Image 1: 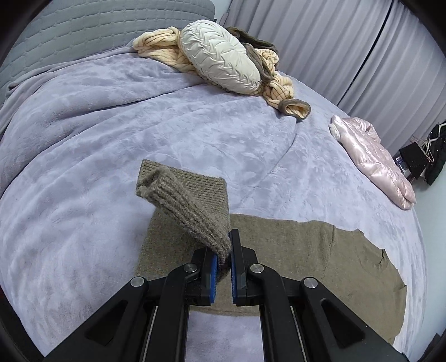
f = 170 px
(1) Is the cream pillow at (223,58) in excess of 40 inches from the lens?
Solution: no
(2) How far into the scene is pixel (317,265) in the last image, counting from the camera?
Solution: about 9.0 inches
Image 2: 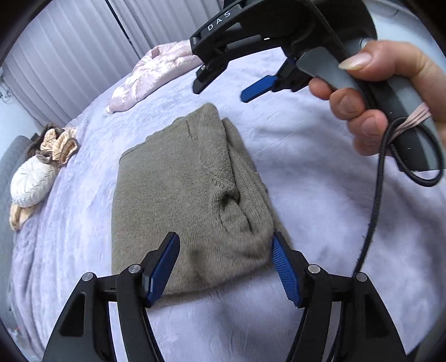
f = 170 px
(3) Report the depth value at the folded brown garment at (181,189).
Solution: about 7.6 inches
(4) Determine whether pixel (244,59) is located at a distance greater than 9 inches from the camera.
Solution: yes
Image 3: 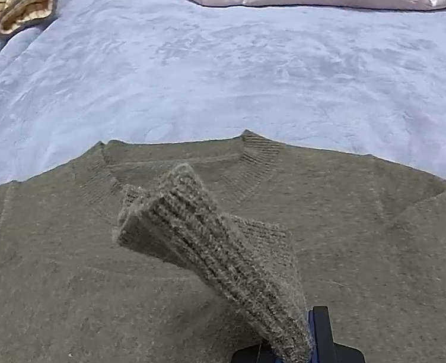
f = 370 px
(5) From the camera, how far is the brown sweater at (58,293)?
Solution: about 9.4 inches
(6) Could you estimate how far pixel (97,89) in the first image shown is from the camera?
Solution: about 10.8 inches
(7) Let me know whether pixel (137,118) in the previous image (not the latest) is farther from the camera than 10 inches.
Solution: yes
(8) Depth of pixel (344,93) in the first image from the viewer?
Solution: about 44.7 inches
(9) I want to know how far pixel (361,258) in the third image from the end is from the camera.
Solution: about 10.5 inches
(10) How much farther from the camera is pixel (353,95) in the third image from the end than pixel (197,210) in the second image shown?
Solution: 36.0 inches
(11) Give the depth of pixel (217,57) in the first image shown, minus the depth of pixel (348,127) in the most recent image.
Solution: 2.8 inches
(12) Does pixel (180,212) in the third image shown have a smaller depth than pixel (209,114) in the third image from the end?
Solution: yes
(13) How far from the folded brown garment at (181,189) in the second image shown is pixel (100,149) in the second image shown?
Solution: about 16.5 inches
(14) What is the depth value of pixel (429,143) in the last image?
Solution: about 11.9 inches
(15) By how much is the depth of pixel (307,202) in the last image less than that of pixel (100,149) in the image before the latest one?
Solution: 5.9 inches
